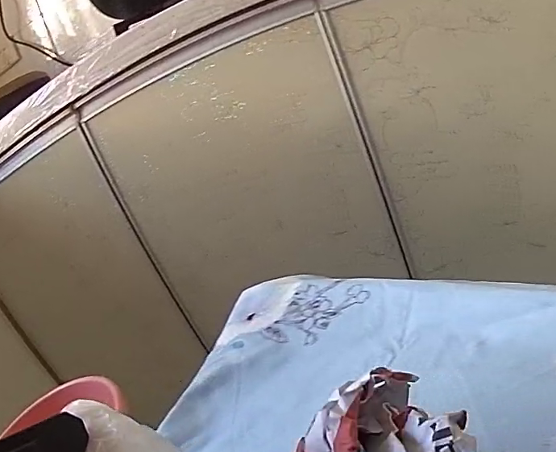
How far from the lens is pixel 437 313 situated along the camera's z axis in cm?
31.2

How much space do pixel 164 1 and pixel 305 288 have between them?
2.475ft

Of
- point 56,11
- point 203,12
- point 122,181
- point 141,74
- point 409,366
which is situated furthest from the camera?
point 56,11

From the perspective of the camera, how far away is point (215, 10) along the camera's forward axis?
0.643m

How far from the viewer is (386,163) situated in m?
0.716

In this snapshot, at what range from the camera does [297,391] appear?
316 mm

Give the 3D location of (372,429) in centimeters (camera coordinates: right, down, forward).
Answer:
(2.2, 4.8, 10.9)

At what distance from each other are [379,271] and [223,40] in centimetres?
43.8

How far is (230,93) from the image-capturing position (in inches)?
27.79

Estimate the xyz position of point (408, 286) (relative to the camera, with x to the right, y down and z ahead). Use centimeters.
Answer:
(9.1, 4.2, 33.8)

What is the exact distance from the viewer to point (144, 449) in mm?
169

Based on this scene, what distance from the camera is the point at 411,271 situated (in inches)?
30.94

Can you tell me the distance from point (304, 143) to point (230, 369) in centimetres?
43.7

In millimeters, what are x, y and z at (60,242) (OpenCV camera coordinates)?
(-399, 7, 847)

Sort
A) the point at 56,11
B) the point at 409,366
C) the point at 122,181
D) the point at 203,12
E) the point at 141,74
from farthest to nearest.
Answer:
the point at 56,11, the point at 122,181, the point at 141,74, the point at 203,12, the point at 409,366

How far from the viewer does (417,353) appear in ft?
0.971

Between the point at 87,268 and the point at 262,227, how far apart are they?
0.340 m

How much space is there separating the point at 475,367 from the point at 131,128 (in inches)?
25.16

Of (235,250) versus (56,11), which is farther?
(56,11)

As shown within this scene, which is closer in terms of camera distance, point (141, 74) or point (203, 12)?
point (203, 12)

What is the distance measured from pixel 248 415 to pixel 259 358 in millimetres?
48

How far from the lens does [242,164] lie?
749mm
